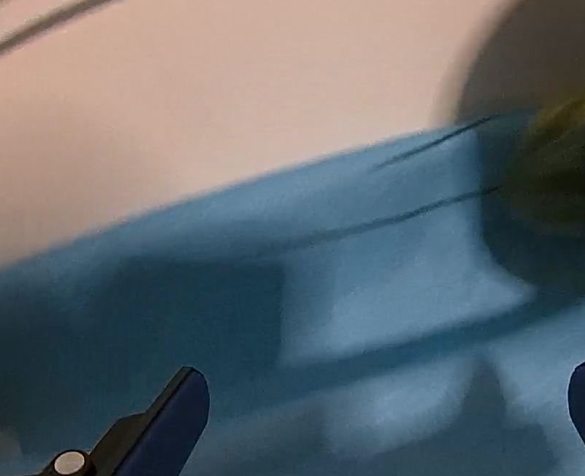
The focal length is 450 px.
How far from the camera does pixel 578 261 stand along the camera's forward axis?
0.161m

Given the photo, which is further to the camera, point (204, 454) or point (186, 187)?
point (186, 187)

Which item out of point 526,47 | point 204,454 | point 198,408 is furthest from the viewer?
point 526,47

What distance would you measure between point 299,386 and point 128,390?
3.20 inches

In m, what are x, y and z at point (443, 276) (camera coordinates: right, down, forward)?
(0.063, 0.016, 0.177)

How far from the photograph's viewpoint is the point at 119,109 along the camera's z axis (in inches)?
7.23

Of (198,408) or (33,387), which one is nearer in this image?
(198,408)

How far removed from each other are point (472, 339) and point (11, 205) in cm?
23.3

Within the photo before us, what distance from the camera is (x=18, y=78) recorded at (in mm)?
164

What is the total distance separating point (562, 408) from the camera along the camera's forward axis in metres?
0.121

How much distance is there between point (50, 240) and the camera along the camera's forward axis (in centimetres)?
22.1

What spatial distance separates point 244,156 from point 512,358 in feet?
0.481

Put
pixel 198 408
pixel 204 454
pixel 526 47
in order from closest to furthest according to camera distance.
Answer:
pixel 198 408
pixel 204 454
pixel 526 47

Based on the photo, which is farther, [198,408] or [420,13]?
[420,13]

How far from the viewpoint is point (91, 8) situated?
0.498 ft

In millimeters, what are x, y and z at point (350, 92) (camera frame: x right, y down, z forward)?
(25, -66, 192)

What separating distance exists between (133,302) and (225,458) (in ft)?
0.308

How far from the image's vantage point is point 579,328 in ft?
0.455

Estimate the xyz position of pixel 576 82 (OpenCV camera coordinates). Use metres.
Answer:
(0.153, -0.088, 0.196)

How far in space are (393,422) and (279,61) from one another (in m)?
0.150

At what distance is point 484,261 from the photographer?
17.6cm

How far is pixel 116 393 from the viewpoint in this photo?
182 millimetres
